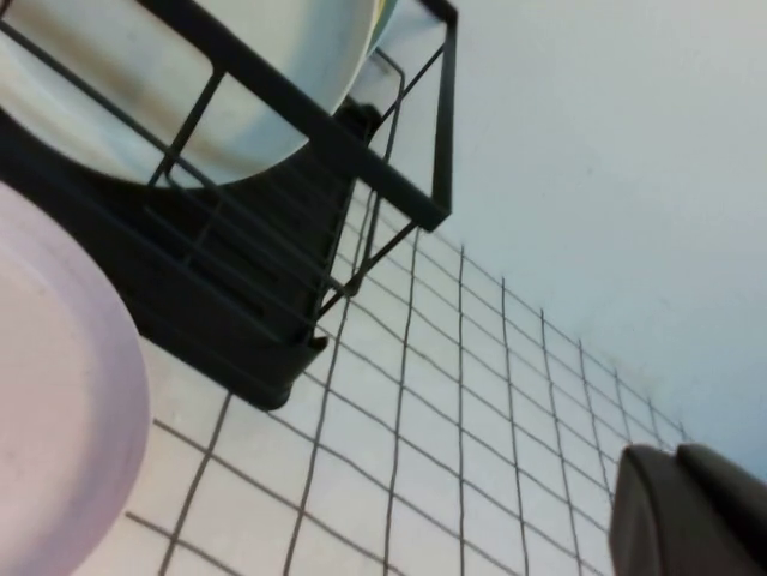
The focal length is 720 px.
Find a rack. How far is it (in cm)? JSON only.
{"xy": [219, 270], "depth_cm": 36.0}
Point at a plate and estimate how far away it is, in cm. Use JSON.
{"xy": [113, 42], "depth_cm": 31.6}
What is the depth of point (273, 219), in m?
0.428
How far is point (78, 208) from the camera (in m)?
0.310
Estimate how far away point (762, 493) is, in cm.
9.5
